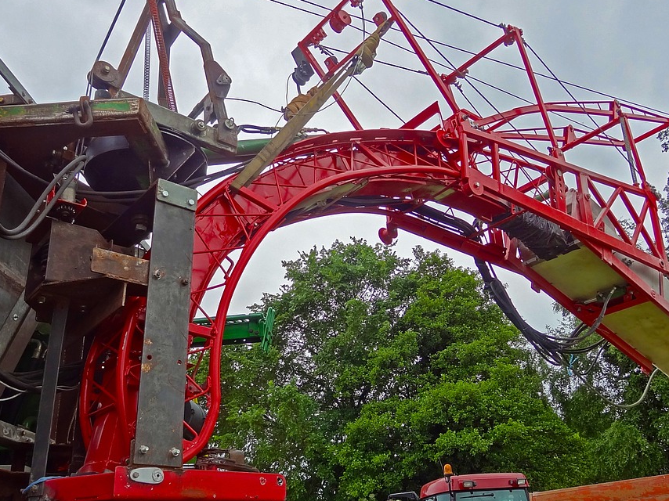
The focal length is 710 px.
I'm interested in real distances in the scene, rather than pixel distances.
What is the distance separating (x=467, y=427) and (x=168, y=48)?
18797 millimetres

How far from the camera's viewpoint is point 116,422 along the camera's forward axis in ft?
12.6

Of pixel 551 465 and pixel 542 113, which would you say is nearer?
pixel 542 113

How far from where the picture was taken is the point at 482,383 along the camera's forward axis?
22.1 m

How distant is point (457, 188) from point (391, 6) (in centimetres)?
208

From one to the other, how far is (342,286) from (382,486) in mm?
8358

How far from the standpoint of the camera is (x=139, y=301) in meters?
3.87

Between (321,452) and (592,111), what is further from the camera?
(321,452)

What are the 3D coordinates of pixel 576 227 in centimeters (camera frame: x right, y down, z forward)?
(273, -26, 789)

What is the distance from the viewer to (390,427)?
22.4 m

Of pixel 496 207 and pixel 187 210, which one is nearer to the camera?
pixel 187 210

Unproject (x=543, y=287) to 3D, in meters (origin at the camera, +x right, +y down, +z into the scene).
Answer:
(2.66, 0.47, 8.87)

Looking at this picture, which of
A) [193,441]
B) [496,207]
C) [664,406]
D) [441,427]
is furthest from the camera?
[441,427]

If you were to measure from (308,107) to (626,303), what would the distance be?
509 centimetres

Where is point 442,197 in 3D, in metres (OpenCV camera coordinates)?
(1.22, -0.60, 7.97)

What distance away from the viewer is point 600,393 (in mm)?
21390

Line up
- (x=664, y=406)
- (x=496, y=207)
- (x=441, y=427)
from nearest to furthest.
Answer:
(x=496, y=207) → (x=664, y=406) → (x=441, y=427)

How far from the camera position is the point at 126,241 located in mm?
4131

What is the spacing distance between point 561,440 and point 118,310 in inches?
816

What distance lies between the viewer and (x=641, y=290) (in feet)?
26.6

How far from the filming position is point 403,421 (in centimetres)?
2204

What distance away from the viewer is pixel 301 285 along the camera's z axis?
27.6 meters

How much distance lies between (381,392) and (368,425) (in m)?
2.47
